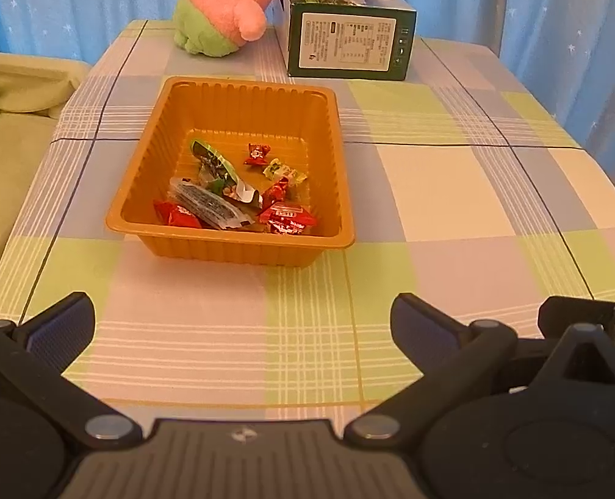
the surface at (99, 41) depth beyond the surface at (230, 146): 56.1 cm
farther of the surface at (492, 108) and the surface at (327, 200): the surface at (492, 108)
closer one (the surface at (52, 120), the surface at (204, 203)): the surface at (204, 203)
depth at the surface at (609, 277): 47.9 cm
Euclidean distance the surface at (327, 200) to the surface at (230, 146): 17.7 cm
